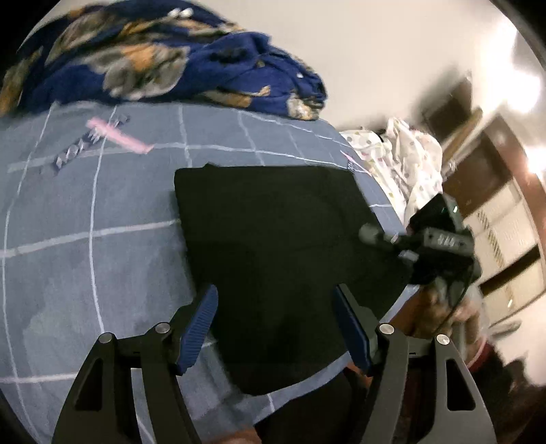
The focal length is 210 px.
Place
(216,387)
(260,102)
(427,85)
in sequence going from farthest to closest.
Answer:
(427,85), (260,102), (216,387)

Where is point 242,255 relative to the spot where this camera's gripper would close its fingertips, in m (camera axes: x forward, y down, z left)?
(0.074, -0.011, 0.031)

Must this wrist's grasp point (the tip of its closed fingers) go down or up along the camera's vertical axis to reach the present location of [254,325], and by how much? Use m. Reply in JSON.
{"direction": "down", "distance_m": 0.050}

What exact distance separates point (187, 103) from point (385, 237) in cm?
39.0

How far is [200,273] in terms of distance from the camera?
18.2 centimetres

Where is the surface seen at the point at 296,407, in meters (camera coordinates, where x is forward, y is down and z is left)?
(0.162, 0.185, -0.023)

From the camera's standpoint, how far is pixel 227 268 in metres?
0.193

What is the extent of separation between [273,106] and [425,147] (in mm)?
1025

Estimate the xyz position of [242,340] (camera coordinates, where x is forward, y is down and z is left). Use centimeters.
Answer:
(16.5, 9.6, 2.8)

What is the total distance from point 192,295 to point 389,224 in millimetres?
514

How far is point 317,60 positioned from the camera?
1.697 ft

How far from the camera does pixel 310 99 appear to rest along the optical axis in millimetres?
579

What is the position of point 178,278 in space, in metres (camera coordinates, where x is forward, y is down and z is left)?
(0.179, 0.044, 0.089)

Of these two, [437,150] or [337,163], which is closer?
[337,163]

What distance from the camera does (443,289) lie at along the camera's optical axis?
17.4cm

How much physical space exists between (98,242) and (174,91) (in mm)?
287

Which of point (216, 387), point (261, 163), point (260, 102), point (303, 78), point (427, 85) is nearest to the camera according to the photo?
point (216, 387)

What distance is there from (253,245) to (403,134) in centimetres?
116.0

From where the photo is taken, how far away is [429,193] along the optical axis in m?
0.869

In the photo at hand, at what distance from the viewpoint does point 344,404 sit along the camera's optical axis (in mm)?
187

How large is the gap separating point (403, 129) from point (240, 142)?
1.074 metres

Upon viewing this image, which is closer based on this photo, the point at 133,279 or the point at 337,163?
the point at 133,279

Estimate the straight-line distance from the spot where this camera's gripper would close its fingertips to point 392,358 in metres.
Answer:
0.087

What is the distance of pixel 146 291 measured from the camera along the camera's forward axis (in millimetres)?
156

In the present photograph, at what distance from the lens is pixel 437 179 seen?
982mm

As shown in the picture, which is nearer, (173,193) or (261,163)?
(173,193)

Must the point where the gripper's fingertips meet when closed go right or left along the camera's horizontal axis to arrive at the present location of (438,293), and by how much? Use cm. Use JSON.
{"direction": "right", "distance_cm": 18.5}
